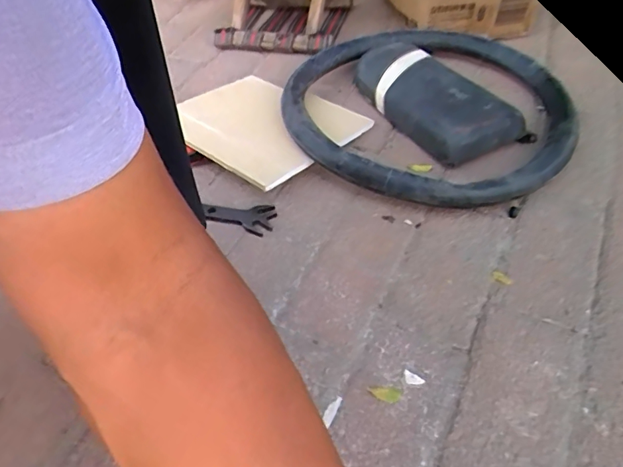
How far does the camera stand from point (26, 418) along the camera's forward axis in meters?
0.46

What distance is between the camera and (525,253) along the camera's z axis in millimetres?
548

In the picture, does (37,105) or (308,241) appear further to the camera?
(308,241)

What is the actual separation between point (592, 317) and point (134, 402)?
1.530 ft

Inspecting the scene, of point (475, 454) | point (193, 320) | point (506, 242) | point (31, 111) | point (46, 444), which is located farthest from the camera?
point (506, 242)

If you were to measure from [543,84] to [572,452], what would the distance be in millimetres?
587

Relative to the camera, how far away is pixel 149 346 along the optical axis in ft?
0.63

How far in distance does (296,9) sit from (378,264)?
721 millimetres

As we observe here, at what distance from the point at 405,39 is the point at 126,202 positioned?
811 mm

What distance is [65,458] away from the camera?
0.43 m

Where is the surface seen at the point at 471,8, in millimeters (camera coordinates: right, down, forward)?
(298, -418, 870)

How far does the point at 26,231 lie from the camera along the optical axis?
159 mm

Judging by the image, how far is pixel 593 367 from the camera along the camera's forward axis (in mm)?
451

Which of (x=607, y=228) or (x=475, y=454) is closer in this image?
(x=475, y=454)

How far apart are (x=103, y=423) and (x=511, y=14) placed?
948mm

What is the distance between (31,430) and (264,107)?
526 mm

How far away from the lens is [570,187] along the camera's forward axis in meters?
0.62

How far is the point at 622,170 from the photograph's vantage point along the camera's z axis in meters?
0.63

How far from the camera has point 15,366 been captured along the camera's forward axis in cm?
50.2

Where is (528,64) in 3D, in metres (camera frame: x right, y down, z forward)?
(0.361, -0.281, 0.777)

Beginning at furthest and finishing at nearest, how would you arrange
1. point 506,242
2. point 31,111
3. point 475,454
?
1. point 506,242
2. point 475,454
3. point 31,111

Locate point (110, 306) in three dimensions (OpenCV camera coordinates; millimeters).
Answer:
(-80, 29, 185)

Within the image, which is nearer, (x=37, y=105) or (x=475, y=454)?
(x=37, y=105)
